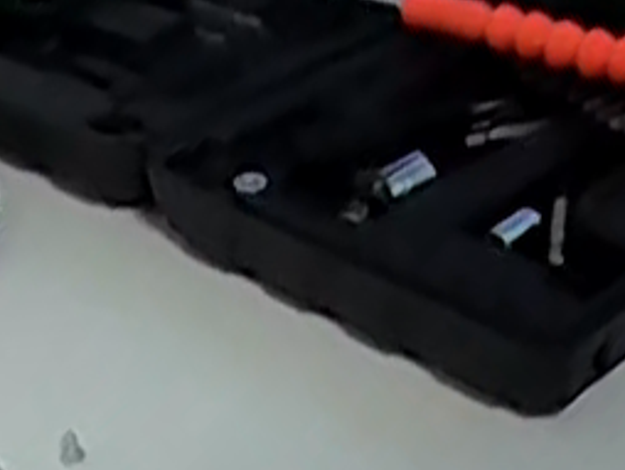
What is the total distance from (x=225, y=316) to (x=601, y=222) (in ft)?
0.37

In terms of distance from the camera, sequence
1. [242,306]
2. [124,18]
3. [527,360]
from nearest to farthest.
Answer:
[527,360]
[242,306]
[124,18]

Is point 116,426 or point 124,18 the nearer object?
point 116,426

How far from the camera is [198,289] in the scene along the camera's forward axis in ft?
1.57

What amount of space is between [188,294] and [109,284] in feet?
0.09

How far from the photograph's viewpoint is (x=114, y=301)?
1.568 ft

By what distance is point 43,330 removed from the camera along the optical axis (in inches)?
18.29

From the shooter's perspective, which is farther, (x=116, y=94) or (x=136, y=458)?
(x=116, y=94)

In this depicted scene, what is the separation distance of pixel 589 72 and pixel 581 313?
127mm

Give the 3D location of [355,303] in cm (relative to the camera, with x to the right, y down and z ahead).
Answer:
(1.2, 2.0, 44.3)

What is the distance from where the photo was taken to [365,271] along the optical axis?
430 mm

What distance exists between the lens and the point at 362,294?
1.435 feet

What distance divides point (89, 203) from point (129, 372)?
0.344ft

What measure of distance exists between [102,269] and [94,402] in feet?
0.24

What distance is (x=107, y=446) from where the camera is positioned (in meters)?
0.41

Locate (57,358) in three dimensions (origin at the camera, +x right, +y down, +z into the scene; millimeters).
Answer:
(-74, 36, 452)

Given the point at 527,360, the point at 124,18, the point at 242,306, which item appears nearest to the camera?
the point at 527,360

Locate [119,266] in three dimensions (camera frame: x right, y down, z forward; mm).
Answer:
(-61, 10, 495)

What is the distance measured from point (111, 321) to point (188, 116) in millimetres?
91

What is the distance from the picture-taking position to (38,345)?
0.46 metres

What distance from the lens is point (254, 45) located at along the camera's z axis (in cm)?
60.4

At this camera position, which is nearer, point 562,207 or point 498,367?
point 498,367

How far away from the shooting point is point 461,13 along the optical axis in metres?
0.55
